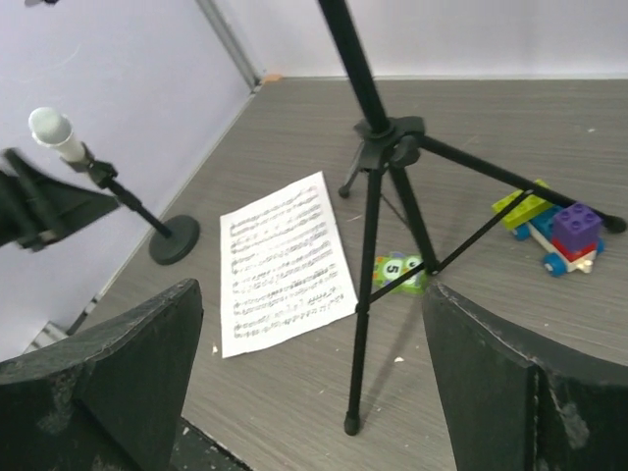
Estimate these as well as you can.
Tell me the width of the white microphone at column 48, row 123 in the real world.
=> 4.4 cm.
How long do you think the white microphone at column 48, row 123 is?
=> 10.0 cm.
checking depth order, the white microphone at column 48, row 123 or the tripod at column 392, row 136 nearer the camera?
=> The tripod.
